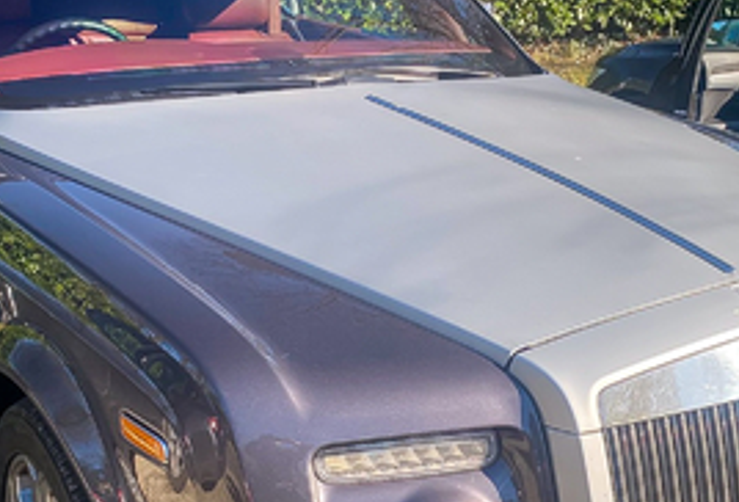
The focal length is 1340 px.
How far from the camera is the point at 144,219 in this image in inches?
110

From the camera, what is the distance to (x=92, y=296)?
2.52 m

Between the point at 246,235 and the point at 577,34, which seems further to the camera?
the point at 577,34

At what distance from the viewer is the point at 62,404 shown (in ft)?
8.26

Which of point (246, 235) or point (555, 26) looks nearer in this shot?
point (246, 235)

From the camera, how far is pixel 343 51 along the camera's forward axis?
400cm

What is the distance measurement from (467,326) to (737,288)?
51 centimetres

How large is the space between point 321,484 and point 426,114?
1.57m

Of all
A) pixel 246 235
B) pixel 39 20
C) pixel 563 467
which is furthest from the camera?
pixel 39 20

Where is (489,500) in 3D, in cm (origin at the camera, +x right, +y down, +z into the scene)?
(20, 41, 218)

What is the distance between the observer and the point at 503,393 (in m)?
2.19

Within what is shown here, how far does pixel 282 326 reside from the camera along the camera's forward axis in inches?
91.1

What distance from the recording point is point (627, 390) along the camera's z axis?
218 centimetres

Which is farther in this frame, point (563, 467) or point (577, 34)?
point (577, 34)

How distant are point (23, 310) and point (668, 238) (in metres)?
1.28

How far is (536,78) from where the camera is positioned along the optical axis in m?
4.16

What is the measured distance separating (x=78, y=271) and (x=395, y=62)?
5.38 ft

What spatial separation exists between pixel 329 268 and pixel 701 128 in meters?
1.74

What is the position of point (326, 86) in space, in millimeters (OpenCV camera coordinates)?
(-111, -441, 3711)

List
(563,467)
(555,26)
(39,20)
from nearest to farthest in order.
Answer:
(563,467) < (39,20) < (555,26)

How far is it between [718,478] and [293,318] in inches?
31.0

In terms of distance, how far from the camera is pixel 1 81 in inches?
141

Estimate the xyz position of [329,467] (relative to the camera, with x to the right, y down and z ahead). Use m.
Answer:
(-0.06, 0.34, 2.13)
